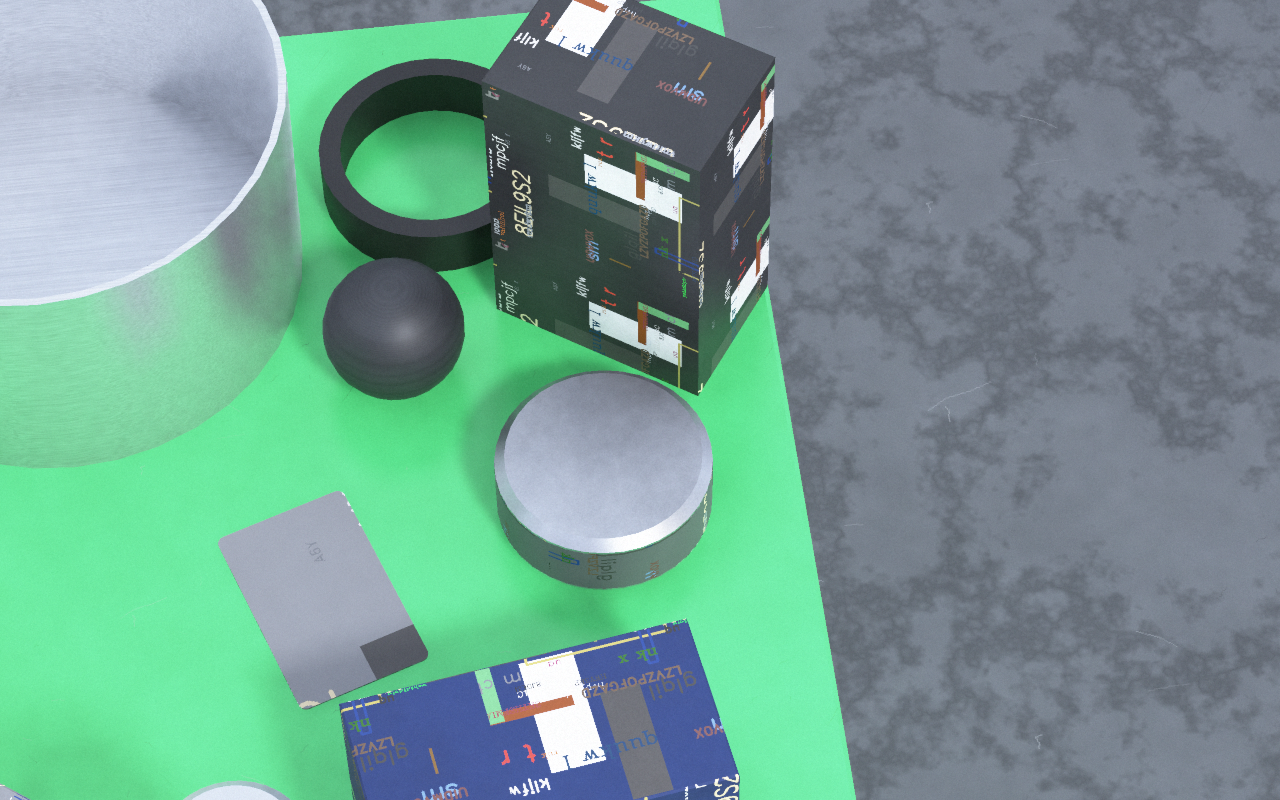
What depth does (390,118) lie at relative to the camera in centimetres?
161.7

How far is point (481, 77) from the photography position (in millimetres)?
1601

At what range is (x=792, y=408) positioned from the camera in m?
2.343

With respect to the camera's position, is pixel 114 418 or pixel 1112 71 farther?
pixel 1112 71

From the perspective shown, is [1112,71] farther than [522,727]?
Yes

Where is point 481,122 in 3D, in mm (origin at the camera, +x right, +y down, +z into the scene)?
(-67, -118, 1618)

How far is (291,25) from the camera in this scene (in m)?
2.517

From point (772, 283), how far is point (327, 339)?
2.985 feet

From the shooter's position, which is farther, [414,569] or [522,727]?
[414,569]

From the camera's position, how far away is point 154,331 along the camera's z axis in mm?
1464

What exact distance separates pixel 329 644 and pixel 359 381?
0.108 meters

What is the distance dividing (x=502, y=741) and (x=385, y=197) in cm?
31.4

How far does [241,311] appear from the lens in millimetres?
1501

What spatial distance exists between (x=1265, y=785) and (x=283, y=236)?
2.924 feet

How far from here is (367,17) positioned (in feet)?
8.270

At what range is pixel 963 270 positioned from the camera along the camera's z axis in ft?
7.877

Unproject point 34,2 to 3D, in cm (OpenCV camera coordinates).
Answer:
(-25.0, -16.4, 157.9)
